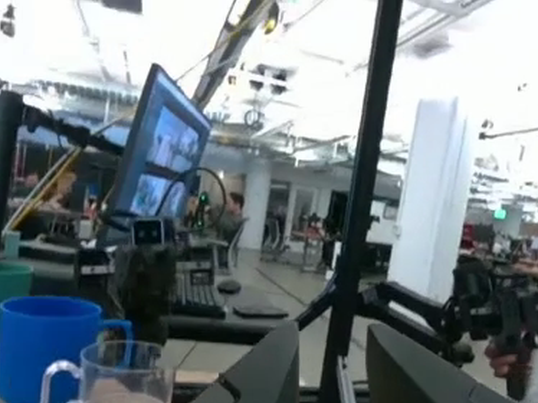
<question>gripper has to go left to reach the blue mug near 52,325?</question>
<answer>Yes.</answer>
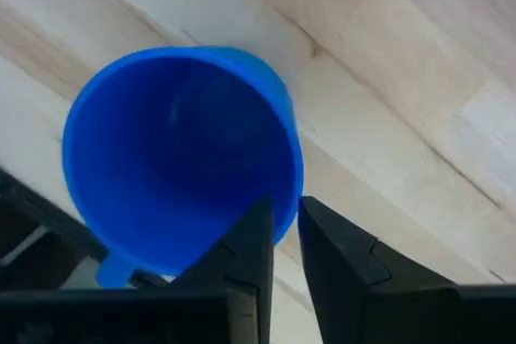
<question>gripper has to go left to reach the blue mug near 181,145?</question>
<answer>Yes.</answer>
